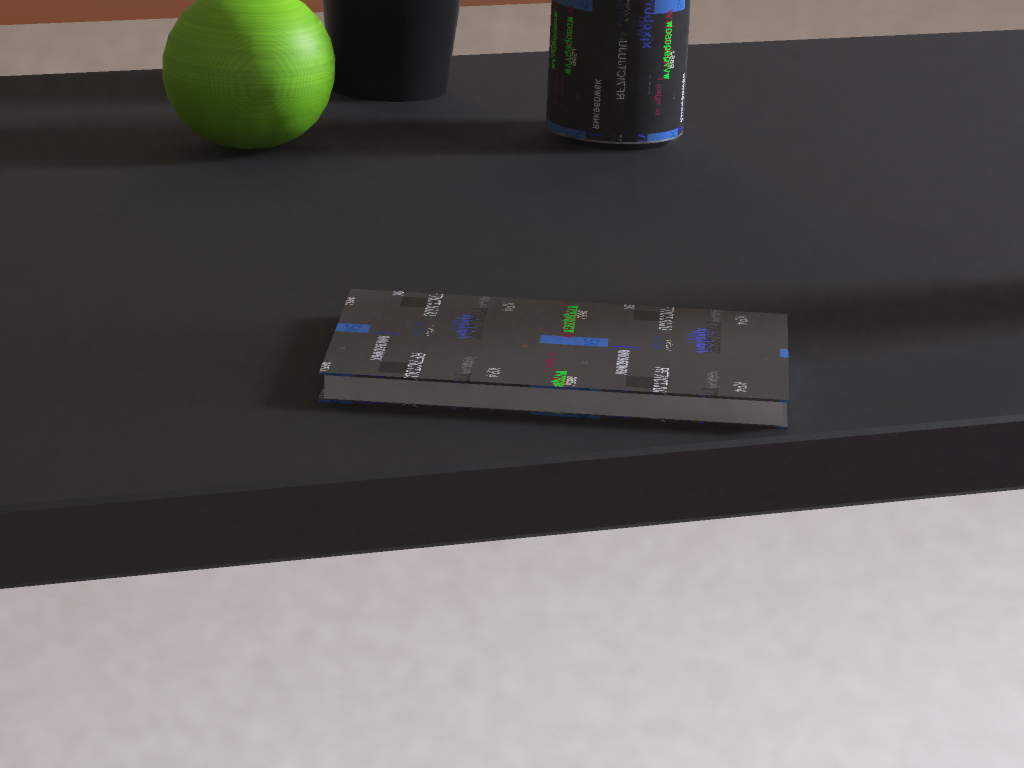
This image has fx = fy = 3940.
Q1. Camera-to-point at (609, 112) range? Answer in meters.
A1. About 1.86 m

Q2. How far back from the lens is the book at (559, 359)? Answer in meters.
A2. About 1.49 m

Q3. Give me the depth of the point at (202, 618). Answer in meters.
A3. About 3.81 m

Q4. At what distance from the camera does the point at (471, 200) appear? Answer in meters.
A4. About 1.76 m

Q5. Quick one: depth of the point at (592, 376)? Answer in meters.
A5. About 1.47 m

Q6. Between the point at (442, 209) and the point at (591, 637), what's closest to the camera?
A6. The point at (442, 209)

